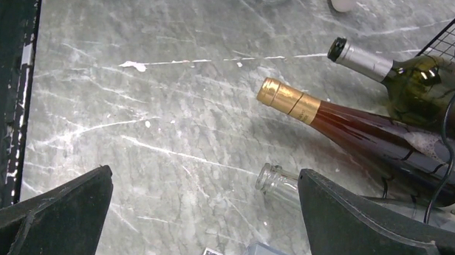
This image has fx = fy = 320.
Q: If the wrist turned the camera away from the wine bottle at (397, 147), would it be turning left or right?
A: Left
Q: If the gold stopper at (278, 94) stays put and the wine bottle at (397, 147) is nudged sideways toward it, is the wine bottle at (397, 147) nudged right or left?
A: Left
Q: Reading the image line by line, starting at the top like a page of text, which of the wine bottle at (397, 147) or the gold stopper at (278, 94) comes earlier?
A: The gold stopper
